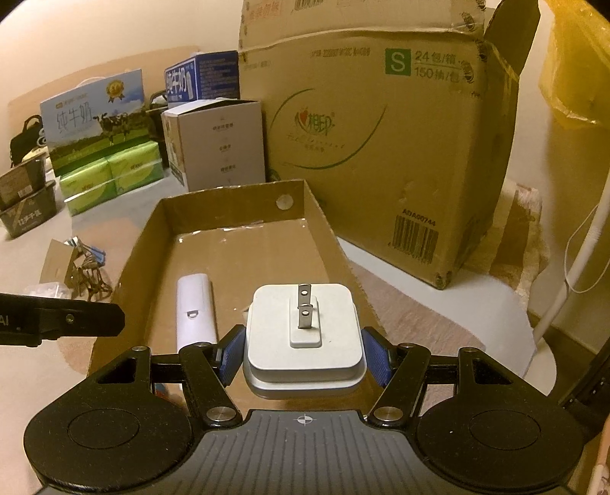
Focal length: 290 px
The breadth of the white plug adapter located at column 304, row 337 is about 4.9cm.
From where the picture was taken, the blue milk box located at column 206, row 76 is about 41.2cm away.
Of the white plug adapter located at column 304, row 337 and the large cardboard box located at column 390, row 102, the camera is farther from the large cardboard box.
